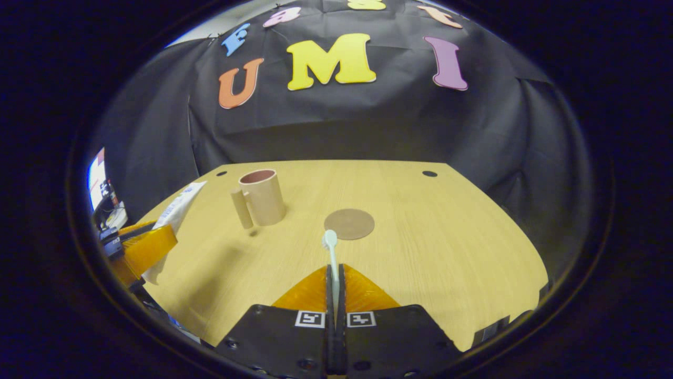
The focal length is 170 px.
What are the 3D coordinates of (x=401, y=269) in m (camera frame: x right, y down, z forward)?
(0.087, 0.118, 0.197)

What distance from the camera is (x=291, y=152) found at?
0.706 meters

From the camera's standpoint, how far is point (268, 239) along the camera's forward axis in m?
0.265

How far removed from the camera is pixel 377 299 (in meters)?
0.084

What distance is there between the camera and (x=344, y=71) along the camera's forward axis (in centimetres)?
48.2

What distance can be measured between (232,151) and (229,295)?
84.0cm

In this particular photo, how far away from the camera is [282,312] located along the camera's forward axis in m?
0.062

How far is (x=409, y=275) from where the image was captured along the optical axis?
18.7cm

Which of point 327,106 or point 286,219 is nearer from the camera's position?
point 286,219

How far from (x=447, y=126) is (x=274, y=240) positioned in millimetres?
676

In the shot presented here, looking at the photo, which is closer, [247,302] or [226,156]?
[247,302]

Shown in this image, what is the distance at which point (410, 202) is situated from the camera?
352 millimetres

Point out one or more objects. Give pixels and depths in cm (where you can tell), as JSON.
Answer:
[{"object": "wooden desk", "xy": [431, 237], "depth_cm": 24.6}, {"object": "white toothbrush", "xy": [329, 245], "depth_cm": 15.7}, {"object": "round brown coaster", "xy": [349, 223], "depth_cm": 30.1}, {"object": "tube", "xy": [176, 213]}, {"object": "cup", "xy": [261, 197], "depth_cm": 27.1}]

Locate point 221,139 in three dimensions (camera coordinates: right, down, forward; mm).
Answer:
(-655, -340, 719)

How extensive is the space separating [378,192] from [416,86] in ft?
1.534

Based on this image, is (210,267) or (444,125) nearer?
(210,267)

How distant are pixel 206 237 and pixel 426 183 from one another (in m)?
0.579

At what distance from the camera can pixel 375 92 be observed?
502 mm
